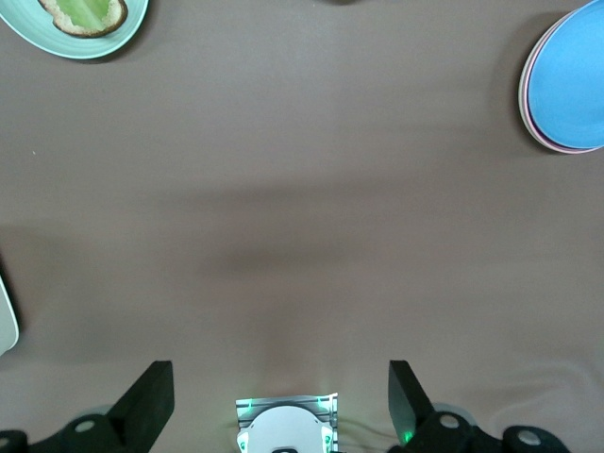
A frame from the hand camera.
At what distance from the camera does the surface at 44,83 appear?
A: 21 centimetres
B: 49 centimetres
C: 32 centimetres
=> B
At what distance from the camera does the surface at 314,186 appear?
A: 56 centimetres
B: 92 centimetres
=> A
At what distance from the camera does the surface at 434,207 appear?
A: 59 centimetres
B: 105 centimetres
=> A
